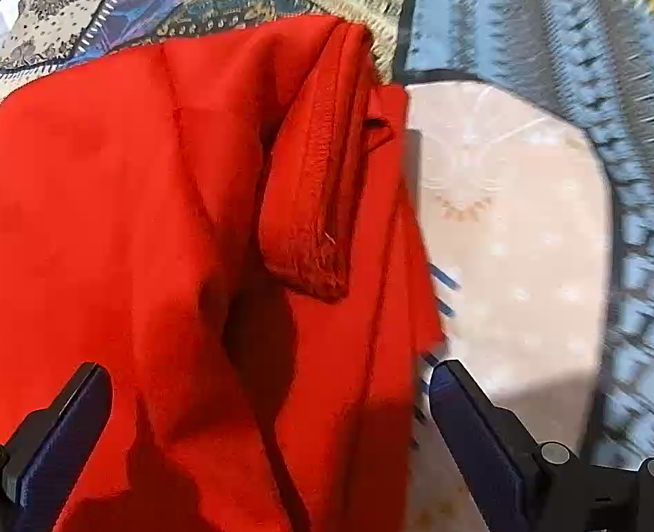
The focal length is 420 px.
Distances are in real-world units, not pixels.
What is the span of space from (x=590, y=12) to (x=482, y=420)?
0.270m

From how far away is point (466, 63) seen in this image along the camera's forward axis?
0.634 ft

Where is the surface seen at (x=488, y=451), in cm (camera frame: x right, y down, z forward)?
(3.5, 3.9, 8.0)

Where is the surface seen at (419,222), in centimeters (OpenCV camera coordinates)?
(3.9, -1.8, 17.6)

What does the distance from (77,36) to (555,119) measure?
1.559ft

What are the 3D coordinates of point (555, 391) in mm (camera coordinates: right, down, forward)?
(84, 45, 133)

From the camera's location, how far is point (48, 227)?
0.476 feet

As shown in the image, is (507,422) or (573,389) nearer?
(507,422)

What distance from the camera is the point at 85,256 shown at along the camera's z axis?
5.44 inches

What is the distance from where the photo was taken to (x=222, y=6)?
23.5cm

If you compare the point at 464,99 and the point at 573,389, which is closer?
the point at 573,389

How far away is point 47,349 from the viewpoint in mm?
131

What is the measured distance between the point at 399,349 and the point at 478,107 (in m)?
0.112

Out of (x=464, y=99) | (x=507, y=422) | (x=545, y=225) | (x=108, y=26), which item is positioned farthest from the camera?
(x=108, y=26)

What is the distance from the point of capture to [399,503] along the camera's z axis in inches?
4.87

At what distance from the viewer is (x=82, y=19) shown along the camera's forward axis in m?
0.376

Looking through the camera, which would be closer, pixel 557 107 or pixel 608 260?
pixel 608 260

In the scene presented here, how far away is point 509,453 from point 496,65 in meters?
0.201

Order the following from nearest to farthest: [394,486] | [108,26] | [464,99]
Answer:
[394,486], [464,99], [108,26]

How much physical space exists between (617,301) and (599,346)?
0.018 m

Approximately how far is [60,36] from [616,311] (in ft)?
1.852

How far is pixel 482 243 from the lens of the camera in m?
0.162

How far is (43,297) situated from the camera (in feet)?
0.453
